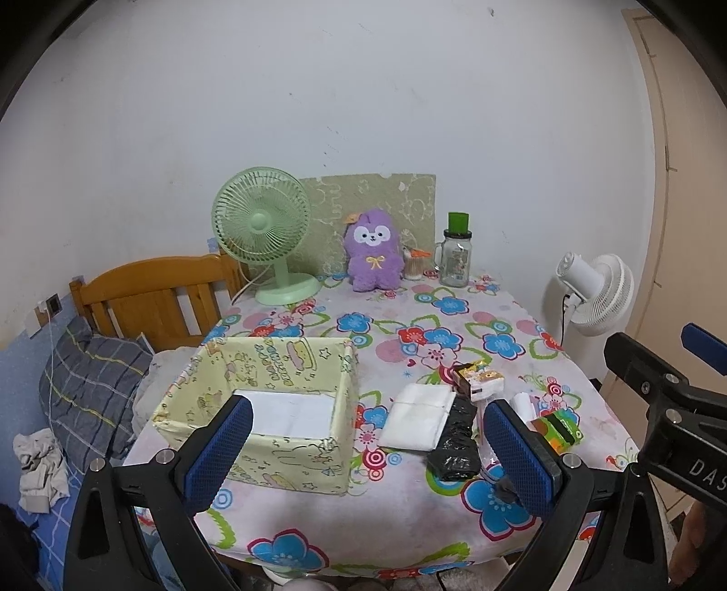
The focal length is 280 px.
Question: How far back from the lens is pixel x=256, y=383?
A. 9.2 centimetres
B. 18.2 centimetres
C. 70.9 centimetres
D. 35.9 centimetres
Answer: D

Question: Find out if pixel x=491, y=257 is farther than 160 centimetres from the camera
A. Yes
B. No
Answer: B

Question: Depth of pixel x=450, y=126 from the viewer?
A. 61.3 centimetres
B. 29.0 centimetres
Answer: A

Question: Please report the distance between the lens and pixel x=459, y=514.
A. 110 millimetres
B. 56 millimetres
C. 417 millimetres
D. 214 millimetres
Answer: D

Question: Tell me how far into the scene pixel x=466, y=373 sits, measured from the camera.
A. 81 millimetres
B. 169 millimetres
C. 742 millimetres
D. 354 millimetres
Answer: D

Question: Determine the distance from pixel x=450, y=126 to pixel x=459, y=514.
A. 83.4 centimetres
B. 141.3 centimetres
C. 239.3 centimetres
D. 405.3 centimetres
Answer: A

